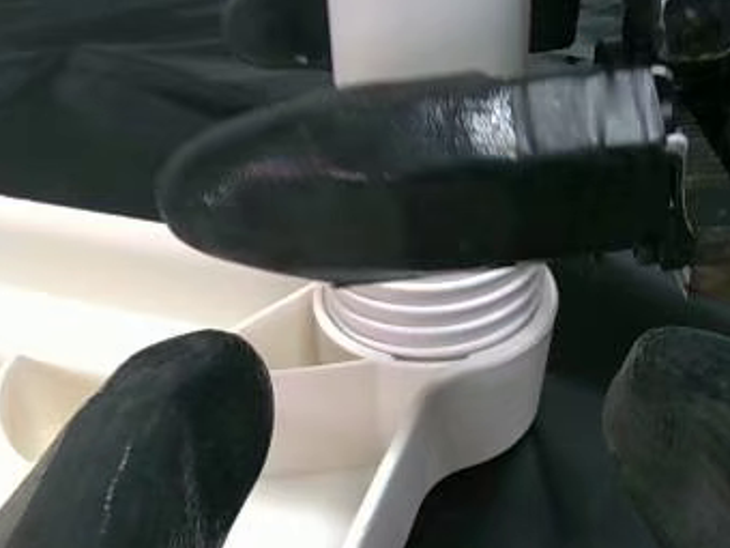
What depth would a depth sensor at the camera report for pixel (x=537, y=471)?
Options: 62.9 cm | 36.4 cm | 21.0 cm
21.0 cm
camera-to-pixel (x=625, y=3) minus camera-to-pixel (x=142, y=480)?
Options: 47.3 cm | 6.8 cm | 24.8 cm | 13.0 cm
6.8 cm
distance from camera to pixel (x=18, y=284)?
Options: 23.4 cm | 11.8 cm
23.4 cm
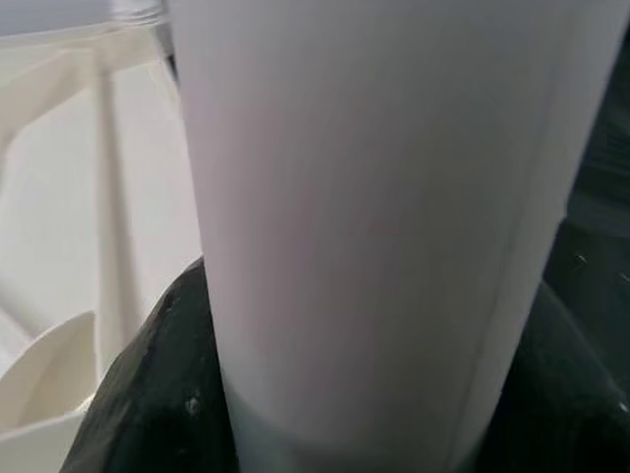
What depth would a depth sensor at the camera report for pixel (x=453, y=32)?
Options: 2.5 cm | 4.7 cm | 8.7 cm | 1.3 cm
4.7 cm
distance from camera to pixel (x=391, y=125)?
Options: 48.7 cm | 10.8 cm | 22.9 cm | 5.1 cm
5.1 cm
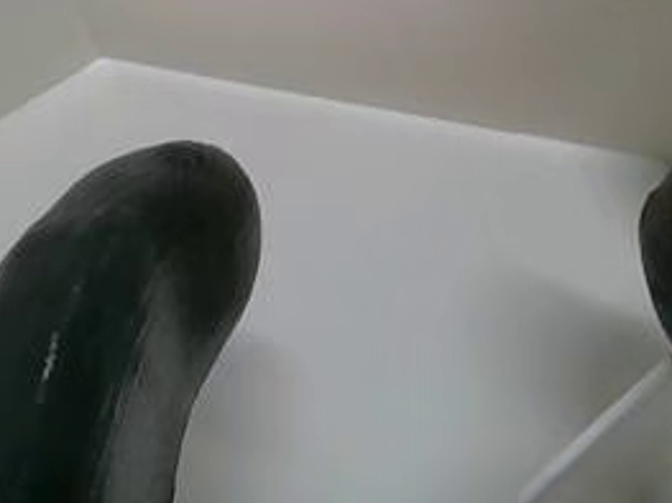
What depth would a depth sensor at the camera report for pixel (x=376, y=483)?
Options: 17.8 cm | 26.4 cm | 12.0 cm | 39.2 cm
12.0 cm
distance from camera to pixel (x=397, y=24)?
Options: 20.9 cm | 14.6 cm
14.6 cm
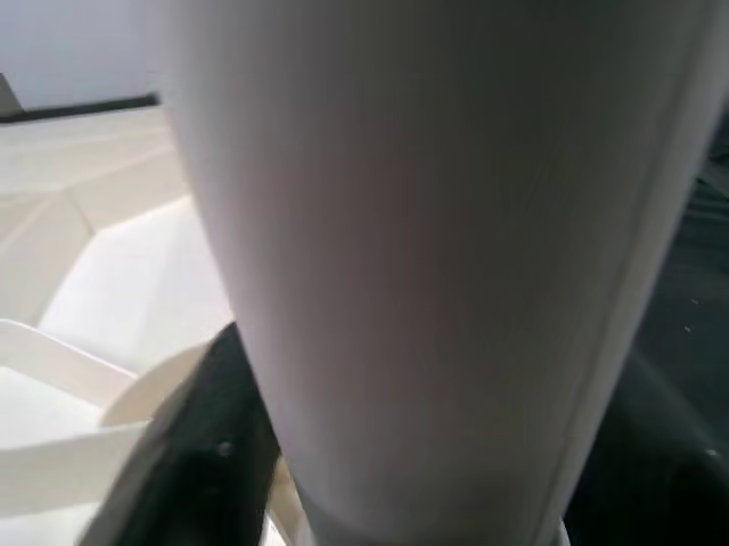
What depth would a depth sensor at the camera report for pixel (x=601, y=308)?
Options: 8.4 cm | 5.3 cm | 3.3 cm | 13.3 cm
5.3 cm
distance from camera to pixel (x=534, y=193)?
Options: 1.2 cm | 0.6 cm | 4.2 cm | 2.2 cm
4.2 cm
